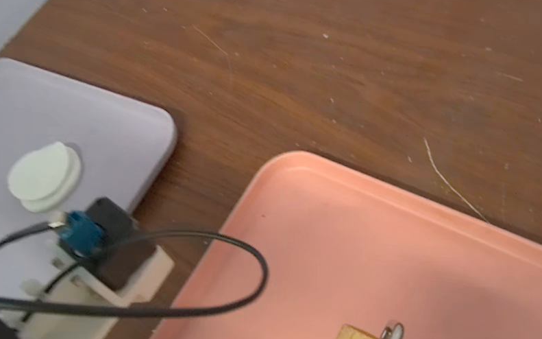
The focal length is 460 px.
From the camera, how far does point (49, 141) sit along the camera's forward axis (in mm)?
537

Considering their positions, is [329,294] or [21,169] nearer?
[329,294]

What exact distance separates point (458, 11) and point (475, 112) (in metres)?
0.12

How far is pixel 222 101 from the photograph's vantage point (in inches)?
19.15

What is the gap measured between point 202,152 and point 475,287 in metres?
0.27

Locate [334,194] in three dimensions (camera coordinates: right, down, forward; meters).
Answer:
(0.055, 0.021, 0.380)

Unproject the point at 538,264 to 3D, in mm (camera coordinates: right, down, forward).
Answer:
(185, 61, 293)

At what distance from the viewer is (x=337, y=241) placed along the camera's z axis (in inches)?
13.95

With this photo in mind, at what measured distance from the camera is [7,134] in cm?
57.0

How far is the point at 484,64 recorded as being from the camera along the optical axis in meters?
0.40

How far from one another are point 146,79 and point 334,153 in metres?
0.25

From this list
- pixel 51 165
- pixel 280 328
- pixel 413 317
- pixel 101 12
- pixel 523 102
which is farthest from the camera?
pixel 101 12

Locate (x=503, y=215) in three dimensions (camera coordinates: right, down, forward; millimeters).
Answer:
(174, 32, 321)

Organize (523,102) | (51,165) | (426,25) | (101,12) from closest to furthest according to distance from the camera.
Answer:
(523,102) < (426,25) < (51,165) < (101,12)

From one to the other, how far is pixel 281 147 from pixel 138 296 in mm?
204

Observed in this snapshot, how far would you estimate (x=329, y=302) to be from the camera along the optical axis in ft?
1.07

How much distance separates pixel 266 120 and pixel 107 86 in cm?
21.4

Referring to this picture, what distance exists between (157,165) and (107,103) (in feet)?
0.42

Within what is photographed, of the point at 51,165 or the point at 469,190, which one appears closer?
the point at 469,190

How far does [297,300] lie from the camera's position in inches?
13.27

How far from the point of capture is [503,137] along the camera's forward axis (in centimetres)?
35.6

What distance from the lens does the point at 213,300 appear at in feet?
1.18

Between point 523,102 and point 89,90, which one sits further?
point 89,90
